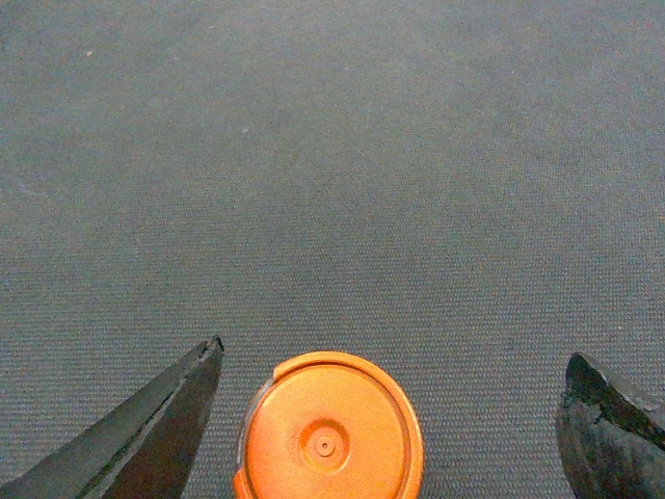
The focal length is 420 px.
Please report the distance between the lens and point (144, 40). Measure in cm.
37.3
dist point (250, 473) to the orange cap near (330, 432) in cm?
2.0
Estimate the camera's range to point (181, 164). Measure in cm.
27.1
